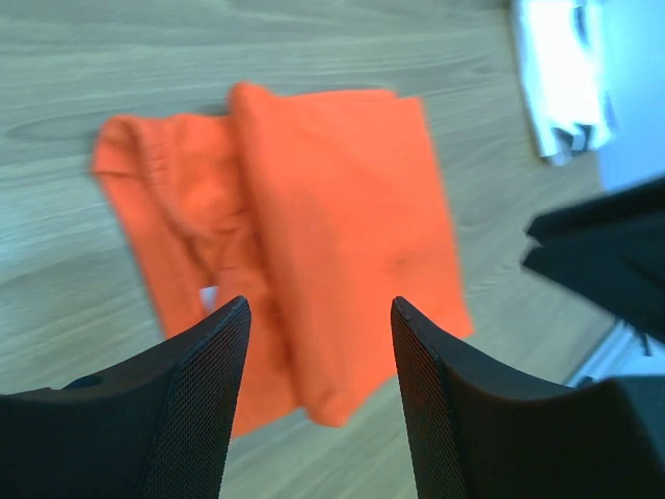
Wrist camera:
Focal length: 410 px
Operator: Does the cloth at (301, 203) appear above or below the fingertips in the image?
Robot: Above
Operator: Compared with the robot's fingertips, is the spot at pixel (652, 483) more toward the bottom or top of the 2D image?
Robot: Bottom
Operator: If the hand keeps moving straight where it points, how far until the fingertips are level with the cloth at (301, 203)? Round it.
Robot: 11 centimetres
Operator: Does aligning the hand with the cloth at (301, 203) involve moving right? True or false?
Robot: False
